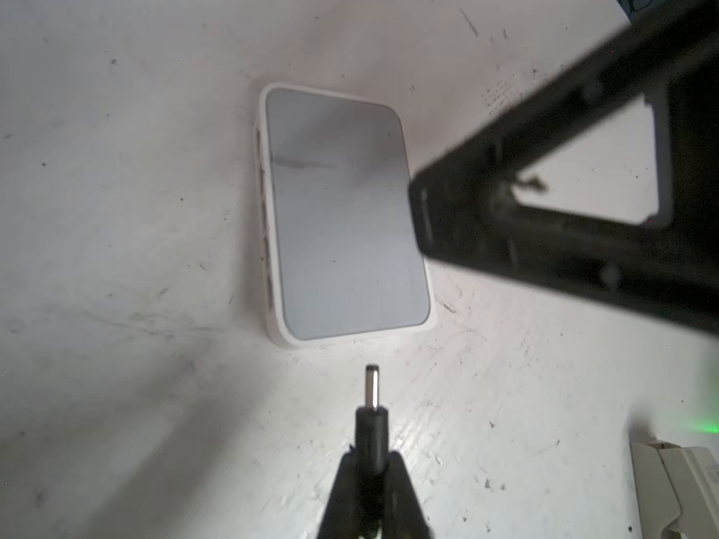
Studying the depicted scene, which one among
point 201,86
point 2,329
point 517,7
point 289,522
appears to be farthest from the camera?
point 517,7

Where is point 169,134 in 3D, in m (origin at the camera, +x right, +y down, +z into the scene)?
(-0.078, -0.052, 0.149)

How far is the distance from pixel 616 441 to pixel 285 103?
0.26 m

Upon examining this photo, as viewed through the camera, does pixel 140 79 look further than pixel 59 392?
Yes

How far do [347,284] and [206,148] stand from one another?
82mm

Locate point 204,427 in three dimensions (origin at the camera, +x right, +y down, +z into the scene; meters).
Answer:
(-0.056, 0.054, 0.132)

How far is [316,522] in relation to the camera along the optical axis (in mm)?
140

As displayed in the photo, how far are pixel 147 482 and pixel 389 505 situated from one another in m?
0.09

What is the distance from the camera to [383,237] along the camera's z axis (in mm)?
154

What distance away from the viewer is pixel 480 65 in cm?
24.0

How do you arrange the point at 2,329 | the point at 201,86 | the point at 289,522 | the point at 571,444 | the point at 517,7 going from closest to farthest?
the point at 2,329 < the point at 289,522 < the point at 201,86 < the point at 571,444 < the point at 517,7

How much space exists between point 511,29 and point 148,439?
1.062 feet

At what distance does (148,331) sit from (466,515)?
0.15m

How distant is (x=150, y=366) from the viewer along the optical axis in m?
0.13

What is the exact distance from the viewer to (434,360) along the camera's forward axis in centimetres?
17.6

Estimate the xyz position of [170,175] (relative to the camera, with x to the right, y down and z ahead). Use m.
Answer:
(-0.076, -0.036, 0.146)

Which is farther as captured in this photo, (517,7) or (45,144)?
(517,7)

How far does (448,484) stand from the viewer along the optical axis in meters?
0.17

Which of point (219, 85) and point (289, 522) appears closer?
point (289, 522)

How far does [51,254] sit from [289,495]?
11.7 centimetres

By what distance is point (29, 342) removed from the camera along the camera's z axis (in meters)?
0.12

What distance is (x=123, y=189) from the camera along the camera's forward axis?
0.14 metres

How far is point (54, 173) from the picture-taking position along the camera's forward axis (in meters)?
0.13
